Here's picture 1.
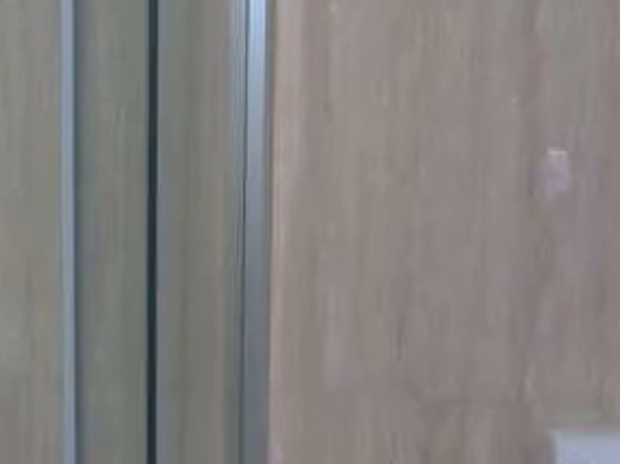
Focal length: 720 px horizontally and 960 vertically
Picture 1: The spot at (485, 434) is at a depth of 968 mm.
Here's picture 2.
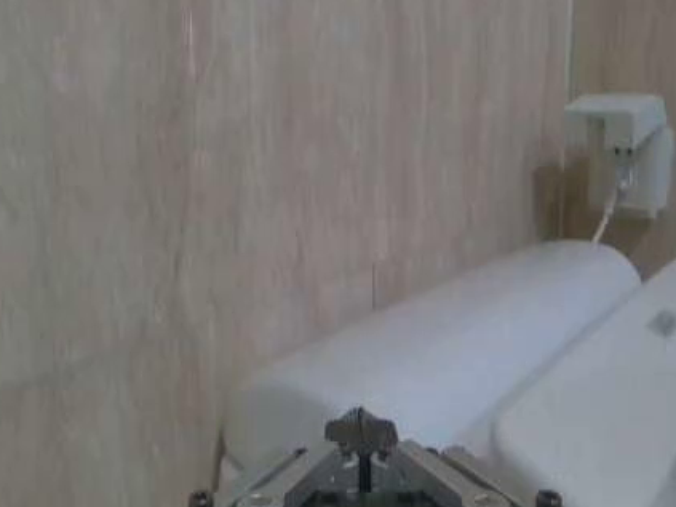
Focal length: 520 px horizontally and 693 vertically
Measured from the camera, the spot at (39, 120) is 292 mm away.
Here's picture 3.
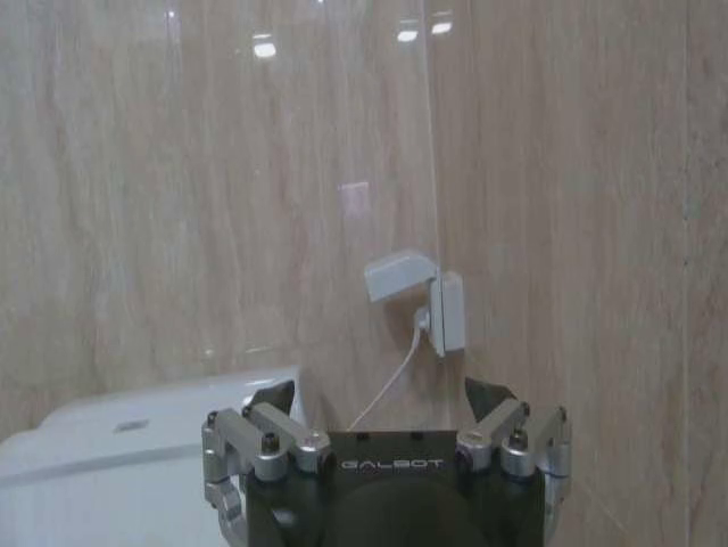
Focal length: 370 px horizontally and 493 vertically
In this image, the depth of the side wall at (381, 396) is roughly 721 mm.
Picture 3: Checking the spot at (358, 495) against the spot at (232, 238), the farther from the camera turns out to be the spot at (232, 238).
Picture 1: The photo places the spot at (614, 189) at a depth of 945 mm.
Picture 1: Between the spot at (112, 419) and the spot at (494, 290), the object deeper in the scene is the spot at (494, 290).
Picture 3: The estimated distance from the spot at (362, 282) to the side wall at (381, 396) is 174 mm.
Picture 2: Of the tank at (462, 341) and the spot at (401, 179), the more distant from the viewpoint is the spot at (401, 179).
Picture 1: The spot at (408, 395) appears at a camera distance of 982 mm.
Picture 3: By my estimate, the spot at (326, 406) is 724 mm from the camera.
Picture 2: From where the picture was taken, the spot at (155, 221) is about 344 mm away.
